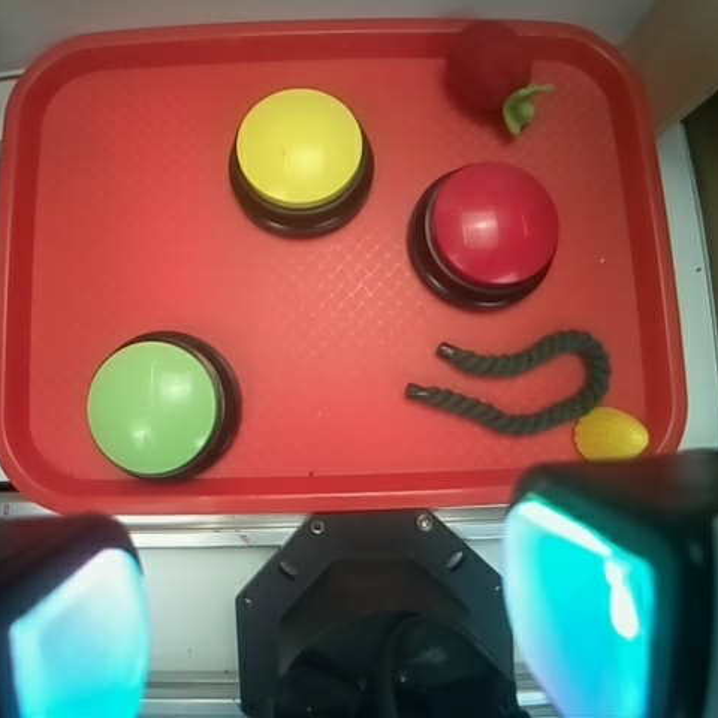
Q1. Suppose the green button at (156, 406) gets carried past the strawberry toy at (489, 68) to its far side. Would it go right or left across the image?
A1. right

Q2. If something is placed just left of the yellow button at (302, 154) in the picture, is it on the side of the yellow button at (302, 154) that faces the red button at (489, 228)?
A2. no

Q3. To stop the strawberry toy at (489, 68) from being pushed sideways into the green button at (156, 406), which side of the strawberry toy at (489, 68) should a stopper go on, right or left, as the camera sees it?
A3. left

